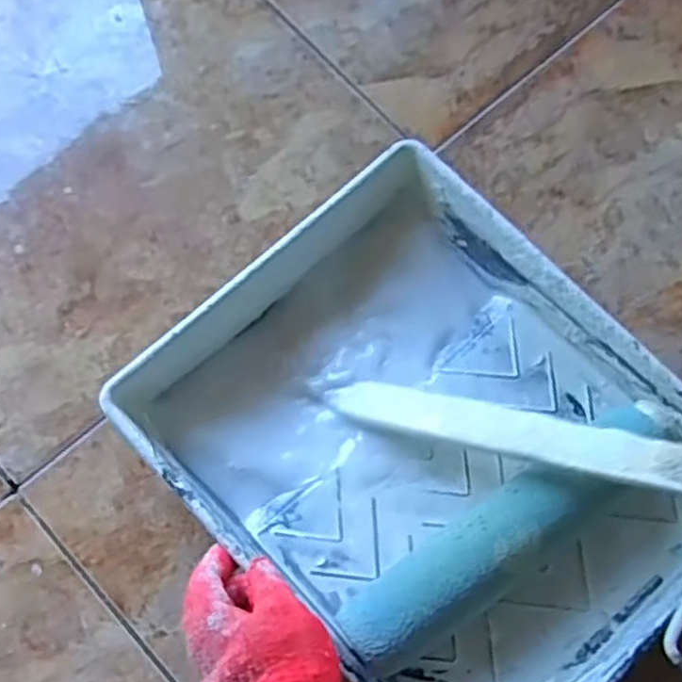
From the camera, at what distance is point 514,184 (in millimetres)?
632

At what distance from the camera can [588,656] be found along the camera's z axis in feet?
1.437

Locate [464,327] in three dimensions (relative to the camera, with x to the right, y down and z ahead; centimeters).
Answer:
(9.0, -0.3, 55.6)

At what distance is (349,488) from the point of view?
0.502m

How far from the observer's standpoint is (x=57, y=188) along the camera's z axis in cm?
63.7

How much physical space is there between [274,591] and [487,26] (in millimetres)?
507

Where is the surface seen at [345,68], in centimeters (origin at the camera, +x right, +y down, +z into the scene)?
(0.5, -20.7, 67.9)

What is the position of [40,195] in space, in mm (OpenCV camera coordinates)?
(-233, -102, 634)

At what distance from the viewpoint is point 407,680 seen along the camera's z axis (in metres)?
0.435

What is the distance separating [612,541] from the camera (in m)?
0.472

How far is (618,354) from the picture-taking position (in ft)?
1.654

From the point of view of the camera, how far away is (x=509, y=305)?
55.3cm

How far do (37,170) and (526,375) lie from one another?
414mm

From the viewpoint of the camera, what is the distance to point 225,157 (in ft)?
2.112

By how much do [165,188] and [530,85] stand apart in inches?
12.05
